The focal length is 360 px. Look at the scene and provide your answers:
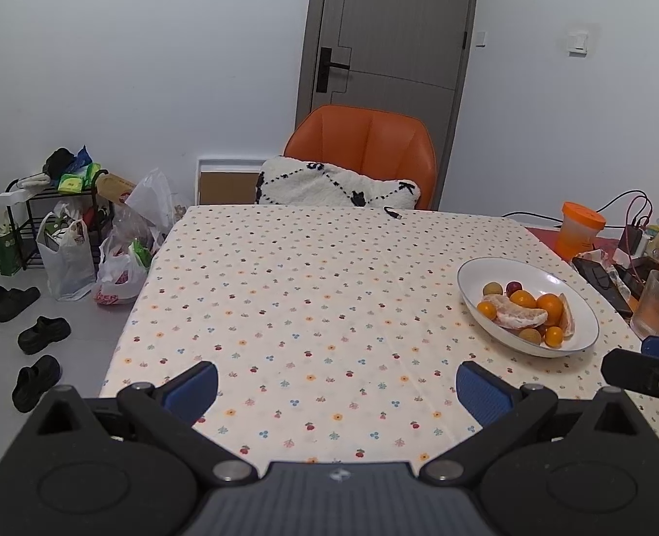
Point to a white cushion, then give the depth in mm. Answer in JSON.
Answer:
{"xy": [333, 187], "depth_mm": 1004}

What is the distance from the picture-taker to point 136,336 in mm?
327

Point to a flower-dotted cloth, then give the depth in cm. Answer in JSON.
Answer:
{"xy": [323, 294], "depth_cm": 43.2}

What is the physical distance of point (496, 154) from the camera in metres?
1.49

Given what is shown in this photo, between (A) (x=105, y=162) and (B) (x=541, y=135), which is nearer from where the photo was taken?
(B) (x=541, y=135)

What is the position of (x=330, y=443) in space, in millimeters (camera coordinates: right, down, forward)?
(0, 135, 256)

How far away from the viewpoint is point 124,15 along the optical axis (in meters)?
1.23

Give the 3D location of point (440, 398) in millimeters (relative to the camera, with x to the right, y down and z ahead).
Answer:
(101, 119, 306)

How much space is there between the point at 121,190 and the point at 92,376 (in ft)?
2.93

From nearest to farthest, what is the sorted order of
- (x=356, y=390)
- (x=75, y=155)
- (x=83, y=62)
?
1. (x=356, y=390)
2. (x=83, y=62)
3. (x=75, y=155)

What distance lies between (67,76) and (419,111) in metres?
1.89

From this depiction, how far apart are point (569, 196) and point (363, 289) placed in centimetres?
107.3

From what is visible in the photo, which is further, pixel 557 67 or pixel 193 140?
pixel 193 140

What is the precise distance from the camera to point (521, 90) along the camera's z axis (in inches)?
49.76

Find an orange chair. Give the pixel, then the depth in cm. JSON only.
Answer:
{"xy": [367, 148], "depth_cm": 110.2}

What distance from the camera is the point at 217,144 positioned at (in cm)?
168.8

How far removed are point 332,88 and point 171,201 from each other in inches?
36.95

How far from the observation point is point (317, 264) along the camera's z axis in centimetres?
49.1

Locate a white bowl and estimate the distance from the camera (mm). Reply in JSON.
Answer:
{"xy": [581, 316], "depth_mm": 396}

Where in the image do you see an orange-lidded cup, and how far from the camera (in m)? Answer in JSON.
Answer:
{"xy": [579, 233], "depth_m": 0.589}

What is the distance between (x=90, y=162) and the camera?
59.73 inches

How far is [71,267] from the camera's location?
4.508 ft
